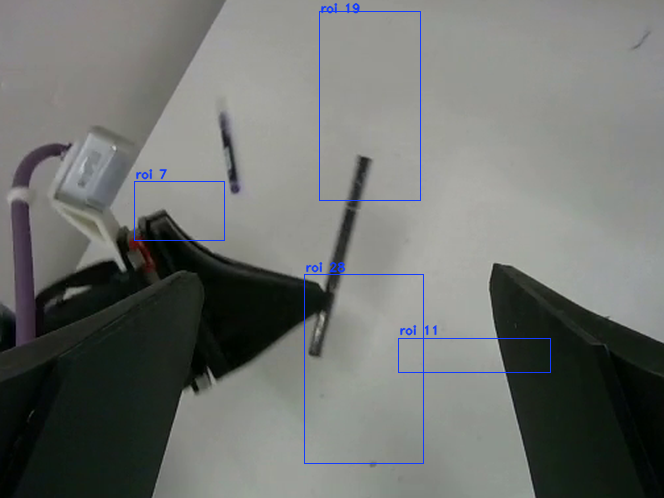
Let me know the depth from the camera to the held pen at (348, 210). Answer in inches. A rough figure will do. 19
